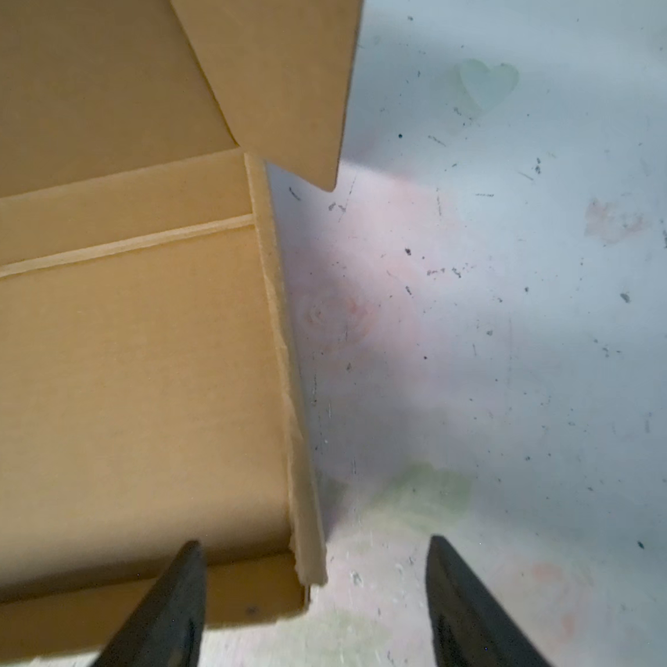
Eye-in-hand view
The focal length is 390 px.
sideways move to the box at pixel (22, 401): 0.15 metres left
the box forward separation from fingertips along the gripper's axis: 0.10 metres
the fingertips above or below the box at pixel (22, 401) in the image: below
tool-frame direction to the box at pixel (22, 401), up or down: down
